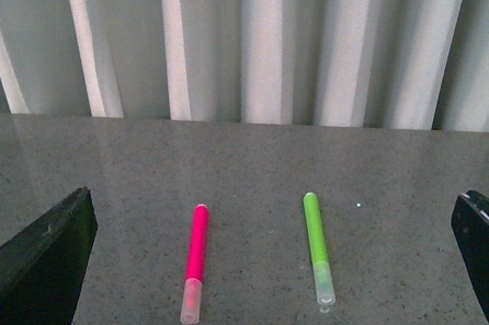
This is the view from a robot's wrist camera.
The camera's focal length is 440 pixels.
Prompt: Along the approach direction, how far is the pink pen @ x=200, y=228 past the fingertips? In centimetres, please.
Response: 24.3 centimetres.

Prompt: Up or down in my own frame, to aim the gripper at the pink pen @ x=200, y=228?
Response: Down.

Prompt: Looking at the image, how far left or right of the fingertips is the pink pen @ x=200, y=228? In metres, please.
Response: 0.040 metres to the left.

